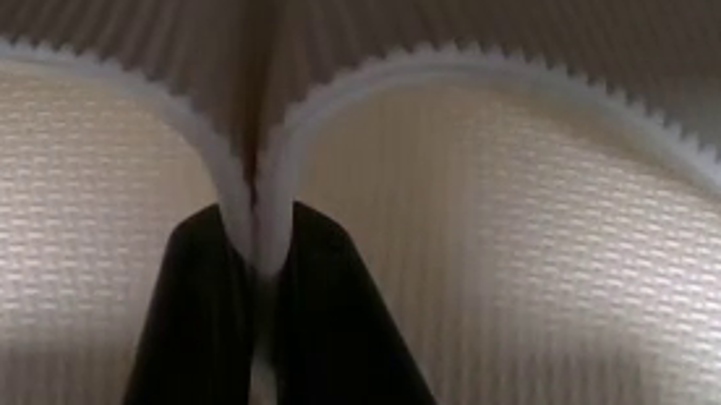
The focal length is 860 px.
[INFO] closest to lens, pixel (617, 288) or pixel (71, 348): pixel (71, 348)
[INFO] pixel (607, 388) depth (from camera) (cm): 20.6
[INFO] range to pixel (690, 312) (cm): 21.7
